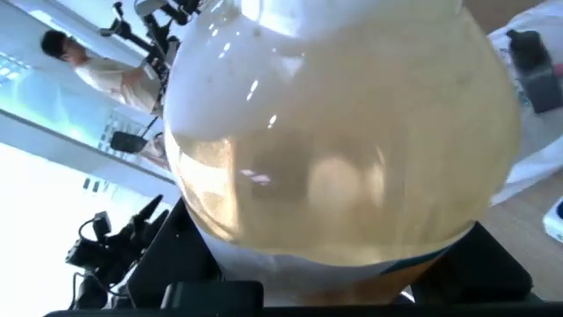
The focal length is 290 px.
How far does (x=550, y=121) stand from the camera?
1.275 feet

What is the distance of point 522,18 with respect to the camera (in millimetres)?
488

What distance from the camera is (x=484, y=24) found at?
0.547 meters

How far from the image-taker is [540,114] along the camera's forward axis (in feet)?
1.306

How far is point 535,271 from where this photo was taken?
1.044 ft
